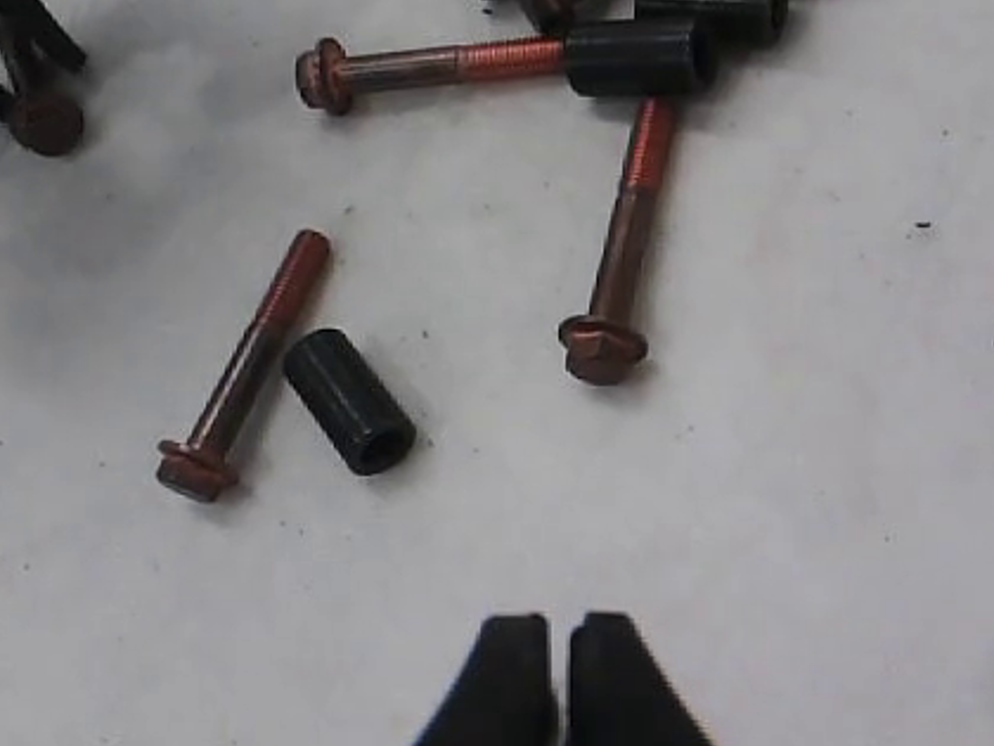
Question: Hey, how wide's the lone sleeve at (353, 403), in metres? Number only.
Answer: 0.017

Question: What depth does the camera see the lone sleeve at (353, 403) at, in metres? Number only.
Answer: 0.261

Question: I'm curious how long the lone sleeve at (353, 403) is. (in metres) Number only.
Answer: 0.037

